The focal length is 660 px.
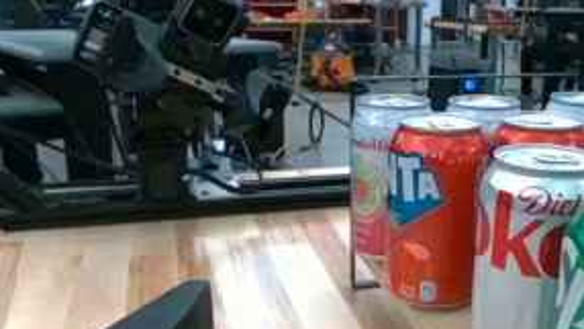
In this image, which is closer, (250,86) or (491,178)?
(491,178)

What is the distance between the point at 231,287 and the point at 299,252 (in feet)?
0.319

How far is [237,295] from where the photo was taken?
579 millimetres

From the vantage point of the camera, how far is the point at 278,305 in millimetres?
555

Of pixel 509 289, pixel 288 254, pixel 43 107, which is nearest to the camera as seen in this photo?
pixel 509 289

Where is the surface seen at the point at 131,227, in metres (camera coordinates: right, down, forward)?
(-0.174, 0.071, 0.741)

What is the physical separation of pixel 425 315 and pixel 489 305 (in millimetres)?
87

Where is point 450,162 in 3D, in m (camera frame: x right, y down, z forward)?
(0.098, -0.001, 0.398)

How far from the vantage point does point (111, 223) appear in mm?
779

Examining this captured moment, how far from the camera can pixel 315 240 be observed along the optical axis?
2.290 ft

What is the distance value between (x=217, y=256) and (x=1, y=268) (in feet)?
0.671

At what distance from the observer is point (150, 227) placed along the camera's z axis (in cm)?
73.9

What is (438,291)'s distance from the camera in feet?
1.380

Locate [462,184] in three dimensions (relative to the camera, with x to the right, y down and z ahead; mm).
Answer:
(107, 13, 401)

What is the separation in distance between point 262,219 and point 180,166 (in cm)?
12.1

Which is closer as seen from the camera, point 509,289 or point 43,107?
point 509,289

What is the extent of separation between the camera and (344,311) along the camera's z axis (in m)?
0.546

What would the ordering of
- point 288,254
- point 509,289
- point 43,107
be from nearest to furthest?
point 509,289, point 288,254, point 43,107

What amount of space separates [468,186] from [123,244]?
1.372ft

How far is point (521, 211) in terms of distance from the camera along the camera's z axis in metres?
0.317

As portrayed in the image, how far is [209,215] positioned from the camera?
2.656ft

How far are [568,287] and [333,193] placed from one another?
22.45 inches
